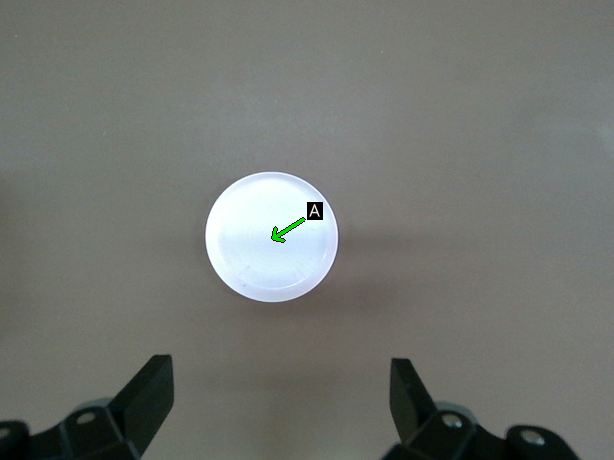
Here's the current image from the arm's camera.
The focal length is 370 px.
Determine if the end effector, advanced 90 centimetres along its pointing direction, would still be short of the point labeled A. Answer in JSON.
{"estimate": false}
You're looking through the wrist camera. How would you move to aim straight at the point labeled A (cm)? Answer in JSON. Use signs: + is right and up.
{"right_cm": -3.8, "up_cm": 0.7}
